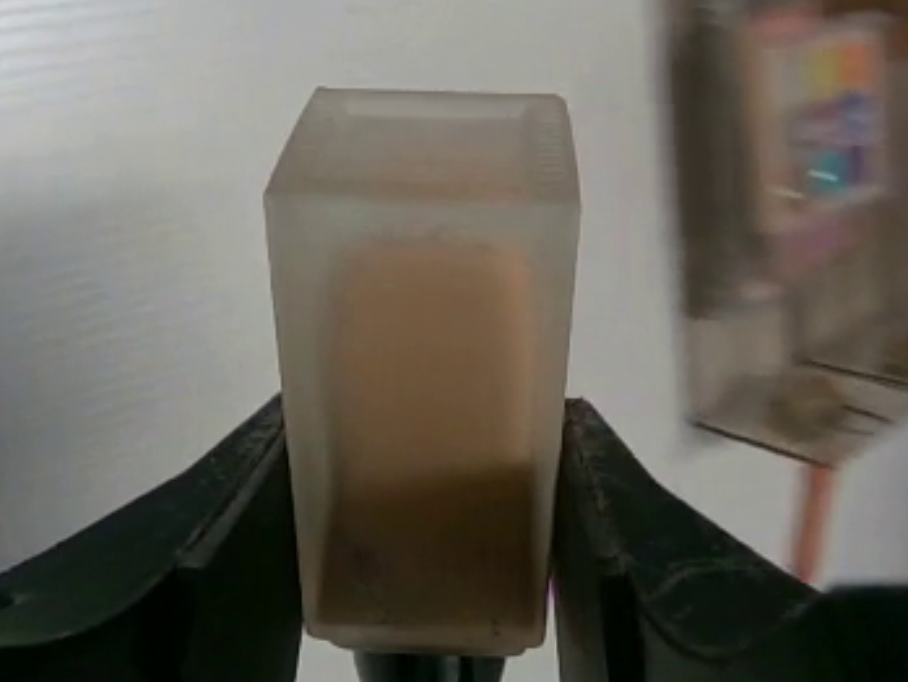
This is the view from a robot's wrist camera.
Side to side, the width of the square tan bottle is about 0.03 m.
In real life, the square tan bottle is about 0.07 m long.
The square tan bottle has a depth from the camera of 0.10 m.
